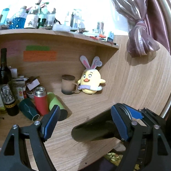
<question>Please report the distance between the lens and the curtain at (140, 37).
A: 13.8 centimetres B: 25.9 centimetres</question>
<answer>B</answer>
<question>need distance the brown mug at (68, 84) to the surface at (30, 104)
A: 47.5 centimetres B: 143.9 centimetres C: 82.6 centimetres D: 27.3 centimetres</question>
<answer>D</answer>
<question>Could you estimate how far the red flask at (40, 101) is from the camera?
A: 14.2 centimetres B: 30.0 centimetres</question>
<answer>B</answer>
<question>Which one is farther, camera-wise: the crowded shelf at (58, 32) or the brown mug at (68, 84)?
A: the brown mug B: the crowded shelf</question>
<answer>A</answer>
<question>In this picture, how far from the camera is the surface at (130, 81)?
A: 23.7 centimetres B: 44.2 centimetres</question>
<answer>B</answer>
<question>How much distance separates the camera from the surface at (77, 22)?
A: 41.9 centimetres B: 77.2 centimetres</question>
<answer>A</answer>
